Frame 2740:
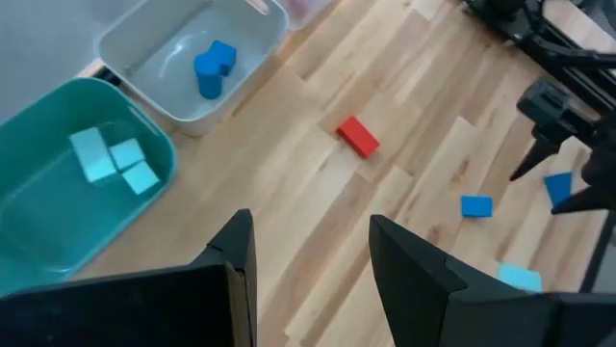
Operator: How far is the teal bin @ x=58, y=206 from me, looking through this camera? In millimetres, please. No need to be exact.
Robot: 355 mm
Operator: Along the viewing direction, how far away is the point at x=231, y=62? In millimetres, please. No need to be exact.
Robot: 413 mm
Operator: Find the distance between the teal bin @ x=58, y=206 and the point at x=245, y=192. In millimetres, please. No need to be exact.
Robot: 213 mm
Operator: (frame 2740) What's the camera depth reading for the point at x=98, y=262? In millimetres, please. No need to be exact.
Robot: 353 mm
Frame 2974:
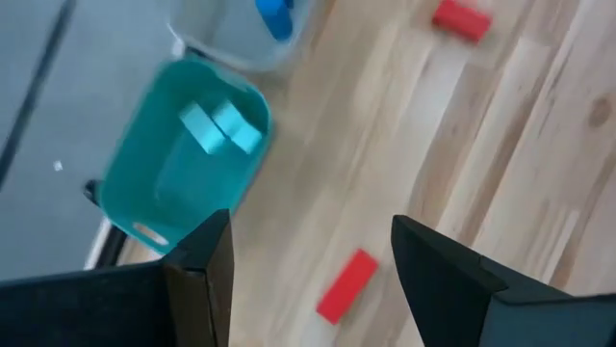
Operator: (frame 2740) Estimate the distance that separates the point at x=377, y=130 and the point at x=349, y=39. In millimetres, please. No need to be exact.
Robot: 154 mm
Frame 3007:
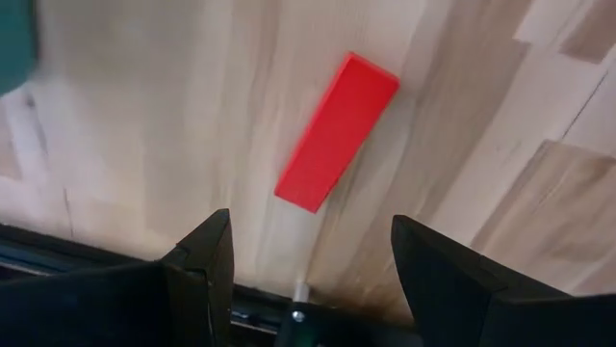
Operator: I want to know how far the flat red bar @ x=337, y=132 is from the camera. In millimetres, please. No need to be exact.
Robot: 158 mm
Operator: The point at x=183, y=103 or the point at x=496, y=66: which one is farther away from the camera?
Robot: the point at x=183, y=103
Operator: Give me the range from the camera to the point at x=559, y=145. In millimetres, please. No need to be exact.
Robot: 163 mm
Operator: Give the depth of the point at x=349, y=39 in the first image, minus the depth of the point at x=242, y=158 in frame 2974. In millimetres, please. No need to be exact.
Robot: 89 mm
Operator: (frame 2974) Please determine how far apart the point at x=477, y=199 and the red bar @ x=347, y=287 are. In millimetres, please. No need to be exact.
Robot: 182 mm
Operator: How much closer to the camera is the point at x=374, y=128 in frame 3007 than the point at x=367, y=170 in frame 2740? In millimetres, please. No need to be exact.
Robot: 281 mm
